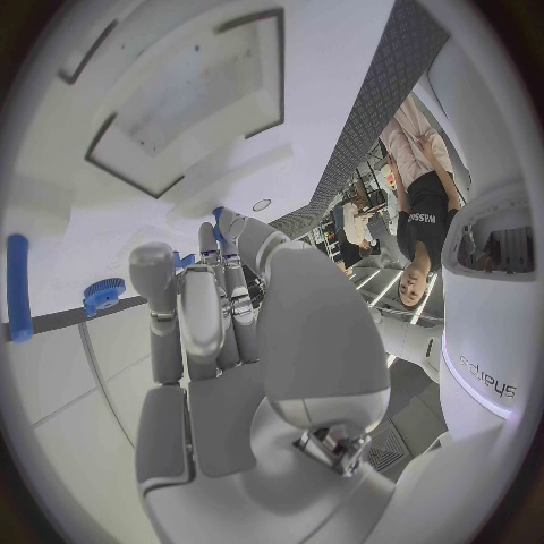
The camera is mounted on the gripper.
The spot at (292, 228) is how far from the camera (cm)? about 39.8 centimeters
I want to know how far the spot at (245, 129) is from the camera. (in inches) about 2.1 inches
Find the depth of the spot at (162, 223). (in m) about 0.106 meters
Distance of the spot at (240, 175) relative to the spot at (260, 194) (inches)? about 1.7 inches
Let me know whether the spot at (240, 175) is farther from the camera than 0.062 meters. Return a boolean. true
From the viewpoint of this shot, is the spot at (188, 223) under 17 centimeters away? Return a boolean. true
